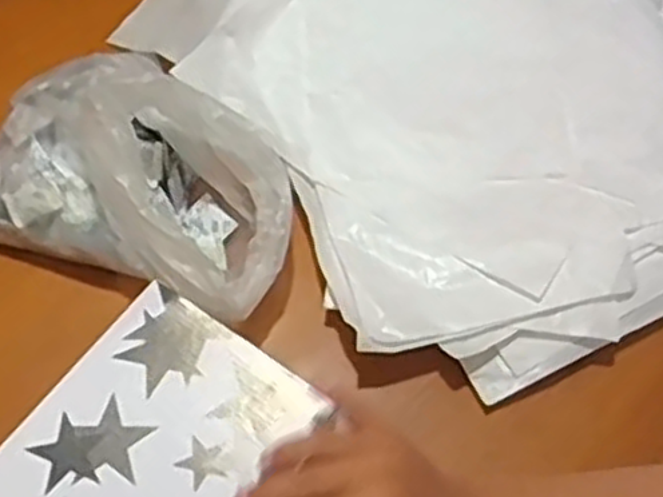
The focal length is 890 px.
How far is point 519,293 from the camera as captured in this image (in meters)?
0.645

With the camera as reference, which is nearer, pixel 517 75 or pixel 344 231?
pixel 344 231

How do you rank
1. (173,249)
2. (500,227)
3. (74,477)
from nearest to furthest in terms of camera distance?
(74,477)
(173,249)
(500,227)

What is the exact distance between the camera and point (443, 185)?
2.295 feet

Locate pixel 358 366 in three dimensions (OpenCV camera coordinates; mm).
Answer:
(20, 86, 646)

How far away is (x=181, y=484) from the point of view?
51.0 centimetres

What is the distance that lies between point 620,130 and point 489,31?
144mm

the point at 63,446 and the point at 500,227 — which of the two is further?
the point at 500,227

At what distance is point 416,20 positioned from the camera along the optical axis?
2.525 ft

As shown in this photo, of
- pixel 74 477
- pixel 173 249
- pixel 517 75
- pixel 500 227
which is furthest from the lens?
pixel 517 75

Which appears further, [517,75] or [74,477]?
[517,75]

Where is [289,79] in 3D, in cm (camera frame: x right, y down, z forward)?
(-3.5, -14.1, 73.9)

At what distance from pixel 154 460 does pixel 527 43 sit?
0.475 metres

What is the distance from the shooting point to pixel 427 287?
64.9 centimetres

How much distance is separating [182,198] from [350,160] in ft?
0.451

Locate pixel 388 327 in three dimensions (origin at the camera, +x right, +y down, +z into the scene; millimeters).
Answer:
(40, 56, 629)

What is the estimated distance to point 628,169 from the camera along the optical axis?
2.297ft

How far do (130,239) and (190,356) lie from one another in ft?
0.382

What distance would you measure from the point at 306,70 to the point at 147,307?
0.918 feet

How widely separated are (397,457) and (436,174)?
28.5 cm

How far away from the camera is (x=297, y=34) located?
2.480 feet

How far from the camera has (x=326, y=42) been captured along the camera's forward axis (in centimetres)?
75.6

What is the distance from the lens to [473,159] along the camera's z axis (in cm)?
71.1
